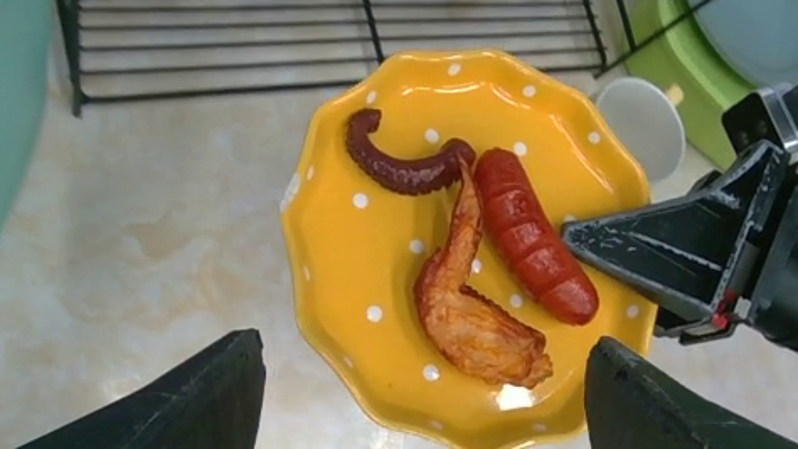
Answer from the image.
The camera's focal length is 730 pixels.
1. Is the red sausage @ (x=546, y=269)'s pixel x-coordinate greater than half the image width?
Yes
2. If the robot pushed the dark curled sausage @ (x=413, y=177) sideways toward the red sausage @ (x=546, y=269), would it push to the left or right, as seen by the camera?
Right
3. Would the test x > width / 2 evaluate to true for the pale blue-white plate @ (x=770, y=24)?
Yes
